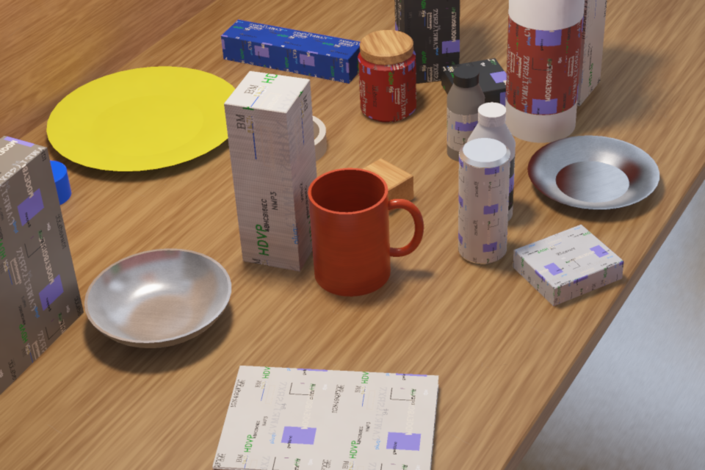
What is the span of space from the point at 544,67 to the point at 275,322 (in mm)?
458

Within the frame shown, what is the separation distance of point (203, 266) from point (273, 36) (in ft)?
1.591

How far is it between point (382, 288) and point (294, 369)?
161 mm

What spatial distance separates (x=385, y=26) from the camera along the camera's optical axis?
1.833 m

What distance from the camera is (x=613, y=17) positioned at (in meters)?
1.824

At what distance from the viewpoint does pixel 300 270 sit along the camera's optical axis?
1395 mm

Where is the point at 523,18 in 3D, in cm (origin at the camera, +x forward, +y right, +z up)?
(148.5, 19.9, 25.1)

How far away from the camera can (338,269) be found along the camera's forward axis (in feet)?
4.388

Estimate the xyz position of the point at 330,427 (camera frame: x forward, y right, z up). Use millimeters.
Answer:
(1188, -20, -178)

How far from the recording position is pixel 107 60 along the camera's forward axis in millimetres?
1740

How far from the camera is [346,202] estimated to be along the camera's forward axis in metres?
1.380

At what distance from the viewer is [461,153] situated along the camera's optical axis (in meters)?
1.327

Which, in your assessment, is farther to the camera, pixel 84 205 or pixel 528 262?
pixel 84 205

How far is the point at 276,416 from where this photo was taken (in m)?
1.202

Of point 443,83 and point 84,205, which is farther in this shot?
point 443,83

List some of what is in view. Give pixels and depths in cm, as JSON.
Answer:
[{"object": "can", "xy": [483, 200], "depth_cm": 133.4}, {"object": "jar", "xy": [387, 76], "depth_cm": 158.0}]

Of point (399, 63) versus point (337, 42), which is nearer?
point (399, 63)

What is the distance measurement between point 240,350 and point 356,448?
0.192 meters
